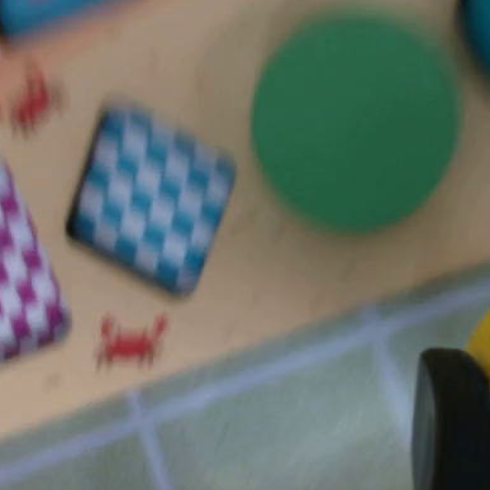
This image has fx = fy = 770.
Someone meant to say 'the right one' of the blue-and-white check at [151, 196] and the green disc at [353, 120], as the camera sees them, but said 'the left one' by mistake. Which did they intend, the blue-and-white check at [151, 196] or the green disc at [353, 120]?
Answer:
The green disc
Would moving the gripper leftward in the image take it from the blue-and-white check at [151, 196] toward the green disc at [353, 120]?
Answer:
No
